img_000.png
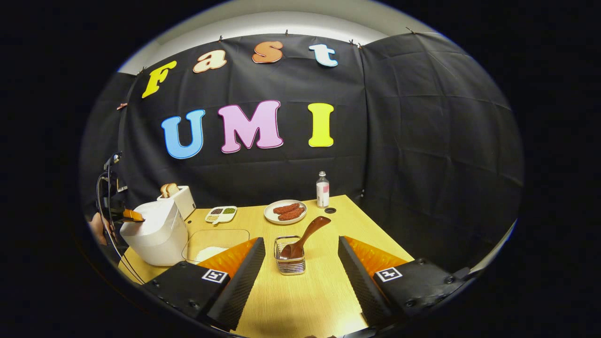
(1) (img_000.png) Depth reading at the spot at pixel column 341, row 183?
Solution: Somewhere near 99.9 cm.
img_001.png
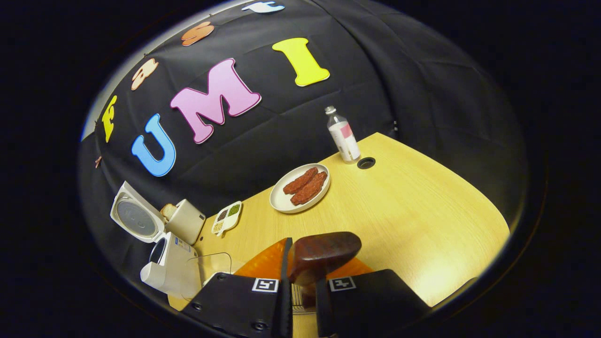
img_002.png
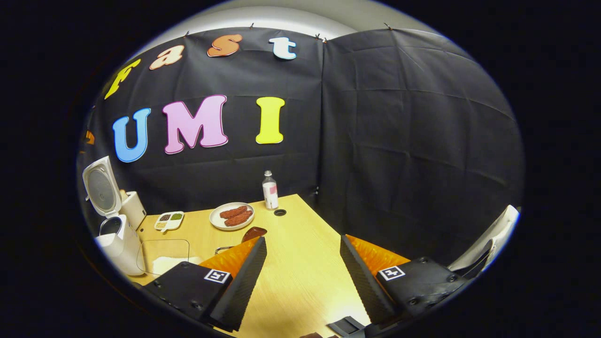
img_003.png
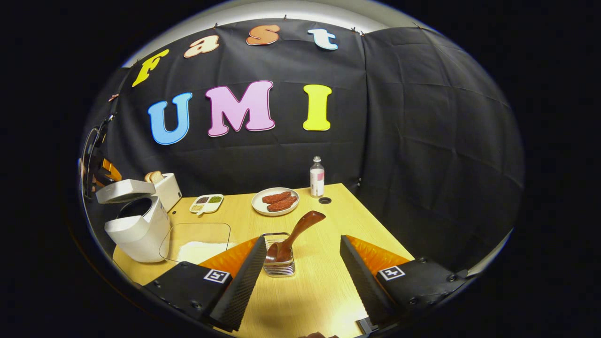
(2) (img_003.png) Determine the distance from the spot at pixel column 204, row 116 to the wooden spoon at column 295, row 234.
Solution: roughly 76.4 cm
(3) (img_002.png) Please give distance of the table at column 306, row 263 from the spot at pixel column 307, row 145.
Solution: About 78.5 cm apart.
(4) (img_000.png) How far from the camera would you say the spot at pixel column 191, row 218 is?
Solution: 62.2 cm.
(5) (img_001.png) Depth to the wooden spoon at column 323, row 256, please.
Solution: Looks like 5.6 cm.
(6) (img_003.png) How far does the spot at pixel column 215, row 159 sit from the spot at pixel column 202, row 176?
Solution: Best guess: 13.8 cm.
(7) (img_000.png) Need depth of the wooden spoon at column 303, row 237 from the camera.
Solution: About 32.4 cm from the camera.
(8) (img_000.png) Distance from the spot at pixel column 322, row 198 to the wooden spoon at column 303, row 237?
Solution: The distance is about 38.5 cm.
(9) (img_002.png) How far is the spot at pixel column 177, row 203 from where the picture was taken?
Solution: The spot at pixel column 177, row 203 sits about 62.4 cm away.
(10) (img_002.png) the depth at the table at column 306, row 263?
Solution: 34.9 cm.
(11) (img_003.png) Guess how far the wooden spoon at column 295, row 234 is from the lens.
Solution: Close to 27.1 cm.
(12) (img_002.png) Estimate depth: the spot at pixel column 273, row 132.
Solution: That's 82.3 cm.
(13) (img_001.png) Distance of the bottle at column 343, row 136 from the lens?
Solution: Roughly 39.3 cm from the viewpoint.
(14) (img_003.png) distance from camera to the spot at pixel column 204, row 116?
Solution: About 61.8 cm.
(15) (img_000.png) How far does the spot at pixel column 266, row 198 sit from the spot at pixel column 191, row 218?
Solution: About 48.2 cm apart.
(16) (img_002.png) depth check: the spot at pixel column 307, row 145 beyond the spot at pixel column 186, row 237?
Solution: yep
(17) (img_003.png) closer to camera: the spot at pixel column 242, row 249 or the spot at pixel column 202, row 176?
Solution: The spot at pixel column 242, row 249 is closest.
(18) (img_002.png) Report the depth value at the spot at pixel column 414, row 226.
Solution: It's 55.7 cm away.
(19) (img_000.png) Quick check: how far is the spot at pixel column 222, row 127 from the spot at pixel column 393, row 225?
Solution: Around 125.8 cm, point to point.
